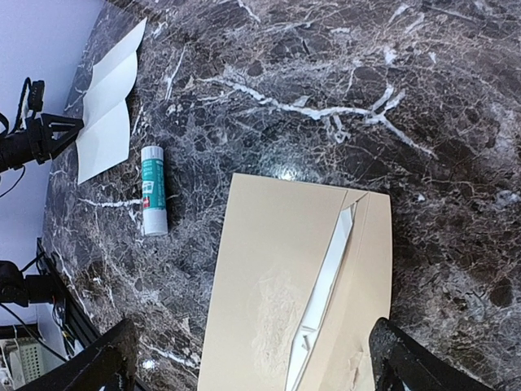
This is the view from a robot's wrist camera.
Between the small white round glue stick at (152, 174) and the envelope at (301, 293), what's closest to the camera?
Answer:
envelope
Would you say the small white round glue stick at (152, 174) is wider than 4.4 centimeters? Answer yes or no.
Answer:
No
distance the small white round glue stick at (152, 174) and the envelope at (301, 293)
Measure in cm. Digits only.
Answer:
17.8
